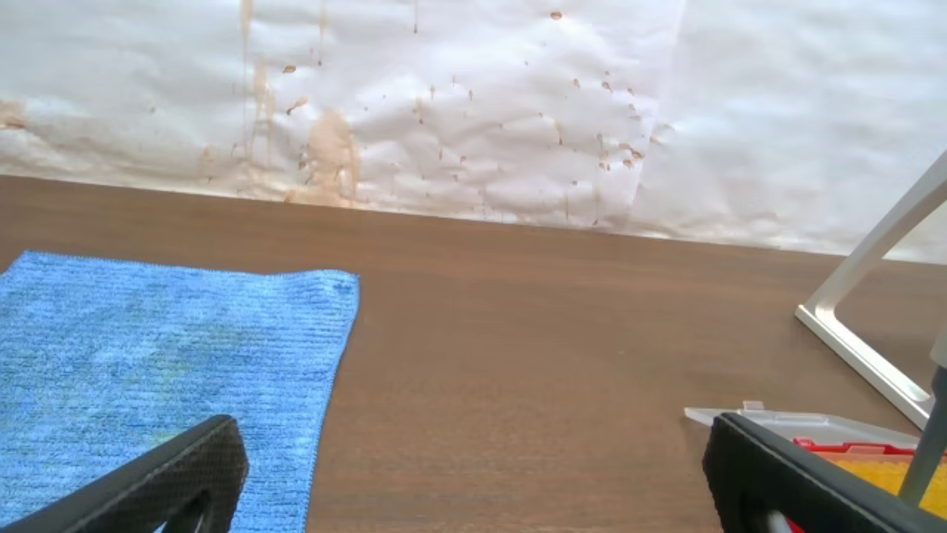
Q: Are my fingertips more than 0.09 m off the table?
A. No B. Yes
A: B.
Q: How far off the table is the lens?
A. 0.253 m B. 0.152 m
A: A.
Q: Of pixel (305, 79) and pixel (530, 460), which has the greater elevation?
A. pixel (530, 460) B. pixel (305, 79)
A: B.
